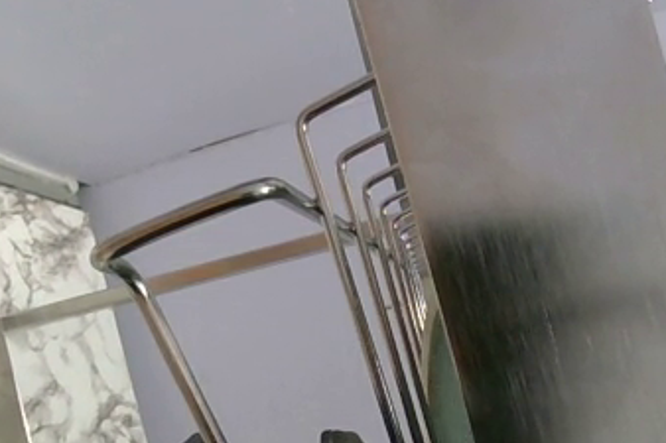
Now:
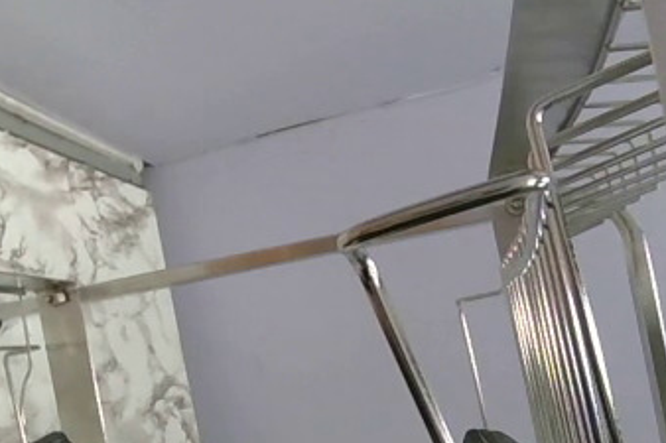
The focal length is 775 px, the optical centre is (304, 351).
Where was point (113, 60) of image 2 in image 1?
[33, 83]
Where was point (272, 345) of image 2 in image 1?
[218, 358]
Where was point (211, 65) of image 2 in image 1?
[134, 84]
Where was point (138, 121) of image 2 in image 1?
[67, 142]
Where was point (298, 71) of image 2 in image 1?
[223, 86]
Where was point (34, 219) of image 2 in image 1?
out of view
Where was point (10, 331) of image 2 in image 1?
out of view
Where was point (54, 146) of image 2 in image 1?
out of view
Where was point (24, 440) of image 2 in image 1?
out of view
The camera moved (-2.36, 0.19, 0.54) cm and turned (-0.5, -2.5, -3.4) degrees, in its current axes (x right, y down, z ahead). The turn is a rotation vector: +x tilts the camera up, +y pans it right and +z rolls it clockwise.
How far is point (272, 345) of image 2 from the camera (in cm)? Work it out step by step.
Same point in image 1: (218, 358)
Lens distortion: small
Corrected for the turn = (218, 358) rotated by (0.5, 2.5, 3.4) degrees = (252, 347)
Parallax in x = 252 - 272 = -20 px
Pixels from centre = 252 - 304 = -52 px
Depth = (focal length * move right - pixels from centre * move ahead) / parallax = (775 * (-2.36) - (-52) * 0.54) / (-20) = (-1829 - (-28.08)) / (-20) = -1800.92 / (-20) = 90.0 cm
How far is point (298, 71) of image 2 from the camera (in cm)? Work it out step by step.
Same point in image 1: (223, 86)
Lens distortion: small
Corrected for the turn = (223, 86) rotated by (0.5, 2.5, 3.4) degrees = (273, 76)
Parallax in x = 273 - 298 = -25 px
Pixels from centre = 273 - 304 = -31 px
Depth = (focal length * move right - pixels from centre * move ahead) / parallax = (775 * (-2.36) - (-31) * 0.54) / (-25) = (-1829 - (-16.74)) / (-25) = -1812.26 / (-25) = 72.5 cm
